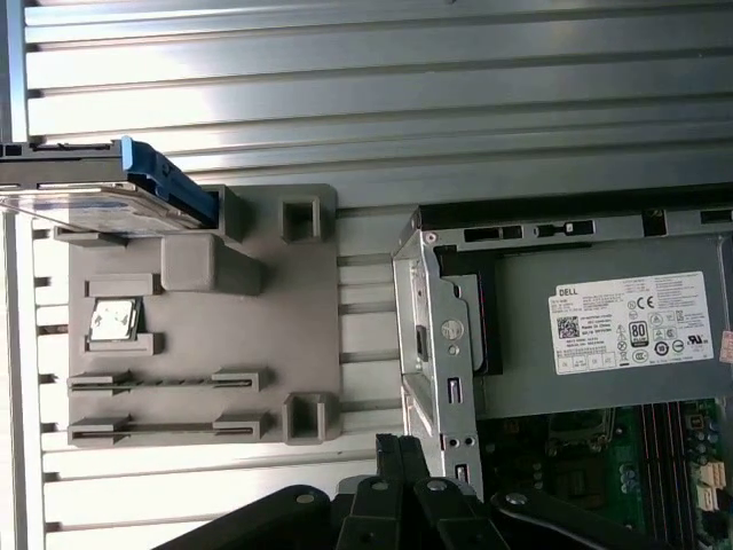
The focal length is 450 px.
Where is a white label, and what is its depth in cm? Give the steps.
Position in the image: (622, 323)
Edge pixels: (552, 331), (707, 314)
Size in pixels = √((707 - 552)² + (331 - 314)²) = 156 px
Physical size ≈ 7.7 cm
Distance from the camera = focal length × physical size / size in pixels = 450 × 7.7 / 156 = 22.2 cm
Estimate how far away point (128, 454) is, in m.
0.367
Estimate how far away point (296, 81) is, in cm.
38.2
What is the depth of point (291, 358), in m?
0.366
